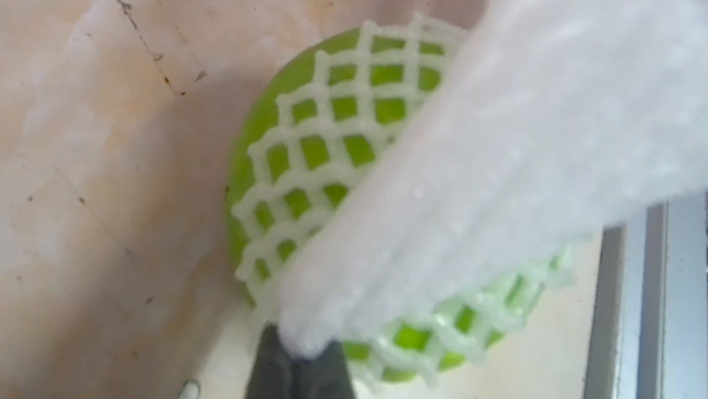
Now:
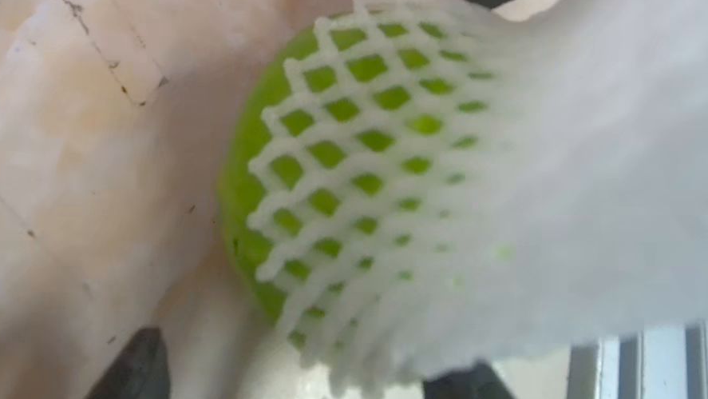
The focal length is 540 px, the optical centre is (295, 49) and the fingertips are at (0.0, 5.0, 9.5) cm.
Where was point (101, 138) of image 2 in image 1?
[145, 121]
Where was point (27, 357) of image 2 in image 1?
[74, 309]
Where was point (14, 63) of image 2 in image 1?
[72, 51]
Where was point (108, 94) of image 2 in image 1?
[152, 83]
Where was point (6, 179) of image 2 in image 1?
[62, 151]
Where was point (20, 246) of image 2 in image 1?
[72, 211]
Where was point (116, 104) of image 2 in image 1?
[159, 92]
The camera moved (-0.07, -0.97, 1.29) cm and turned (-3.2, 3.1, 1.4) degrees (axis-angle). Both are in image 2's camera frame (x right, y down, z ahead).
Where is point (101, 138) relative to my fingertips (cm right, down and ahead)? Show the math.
Match in image 1: (145, 121)
Lens distortion: small
Without the rotation = (145, 121) rotated by (3.2, -3.1, -1.4) degrees = (116, 95)
Parallax in y = 95 - 138 = -43 px
Pixels from centre = 95 - 49 = 46 px
Depth = (focal length · move down - pixels from centre · move ahead) / parallax = (540 · (-0.97) - 46 · 1.29) / (-43) = (-523.8 - 59.34) / (-43) = -583.14 / (-43) = 13.6 cm
Right of the camera = (x - centre x) · depth / focal length = (101 - 295) · 13.6 / 540 = -4.9 cm
Down from the camera = (y - centre y) · depth / focal length = (138 - 49) · 13.6 / 540 = 2.2 cm
Offset = (right, down, depth) - fingertips = (-4.9, 2.2, 13.6) - (0.0, 5.0, 9.5) = (-4.9, -2.8, 4.1) cm
Between the fingers? no
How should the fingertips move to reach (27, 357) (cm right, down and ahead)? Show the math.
Match in image 1: (74, 309)
Lens distortion: small
Without the rotation = (74, 309) rotated by (3.2, -3.1, -1.4) degrees = (51, 284)
Parallax in y = 284 - 357 = -73 px
Pixels from centre = 284 - 49 = 235 px
Depth = (focal length · move down - pixels from centre · move ahead) / parallax = (540 · (-0.97) - 235 · 1.29) / (-73) = (-523.8 - 303.15) / (-73) = -826.95 / (-73) = 11.3 cm
Right of the camera ≈ -5.6 cm
Down from the camera ≈ 6.1 cm
Offset = (right, down, depth) - fingertips = (-5.6, 6.1, 11.3) - (0.0, 5.0, 9.5) = (-5.6, 1.1, 1.8) cm
Between the fingers? no
